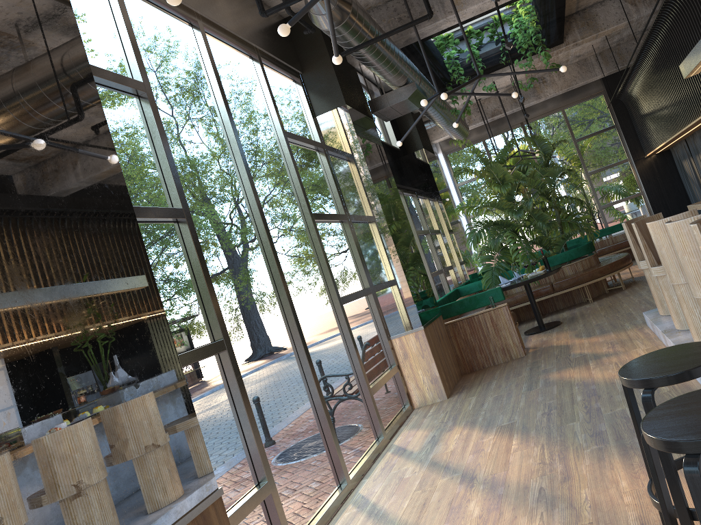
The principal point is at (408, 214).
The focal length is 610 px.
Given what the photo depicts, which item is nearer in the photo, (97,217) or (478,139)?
(97,217)

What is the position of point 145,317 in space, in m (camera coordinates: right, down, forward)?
(-1.04, 0.41, 2.41)

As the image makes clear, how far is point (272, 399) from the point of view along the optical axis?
3.93m

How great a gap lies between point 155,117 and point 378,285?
3.28 meters

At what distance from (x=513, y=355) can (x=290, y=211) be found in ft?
10.9

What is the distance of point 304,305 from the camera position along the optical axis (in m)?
4.85

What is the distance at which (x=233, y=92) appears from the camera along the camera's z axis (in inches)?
197

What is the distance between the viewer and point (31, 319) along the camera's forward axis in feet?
6.28

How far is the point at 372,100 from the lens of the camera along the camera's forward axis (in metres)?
7.44

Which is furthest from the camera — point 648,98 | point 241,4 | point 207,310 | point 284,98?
point 648,98

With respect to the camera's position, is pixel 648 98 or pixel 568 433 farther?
pixel 648 98

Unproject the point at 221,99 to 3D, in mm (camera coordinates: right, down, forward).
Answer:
(-1431, -876, 4644)

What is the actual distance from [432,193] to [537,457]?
6.85 meters

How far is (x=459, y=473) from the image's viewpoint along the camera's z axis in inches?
157

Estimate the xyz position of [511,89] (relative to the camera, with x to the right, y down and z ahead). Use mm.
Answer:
(2260, -2743, 13420)

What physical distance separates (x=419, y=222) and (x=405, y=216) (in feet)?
9.18

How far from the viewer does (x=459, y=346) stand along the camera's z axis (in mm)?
7206

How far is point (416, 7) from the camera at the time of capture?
23.3 feet

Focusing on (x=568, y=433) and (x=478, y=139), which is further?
(x=478, y=139)

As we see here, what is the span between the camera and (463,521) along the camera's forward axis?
3.25 m

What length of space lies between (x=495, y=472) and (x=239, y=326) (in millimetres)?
1852

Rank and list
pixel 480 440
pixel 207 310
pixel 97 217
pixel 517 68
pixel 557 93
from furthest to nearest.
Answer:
pixel 557 93 > pixel 517 68 > pixel 480 440 > pixel 207 310 > pixel 97 217

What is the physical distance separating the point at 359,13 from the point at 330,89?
1.38 meters
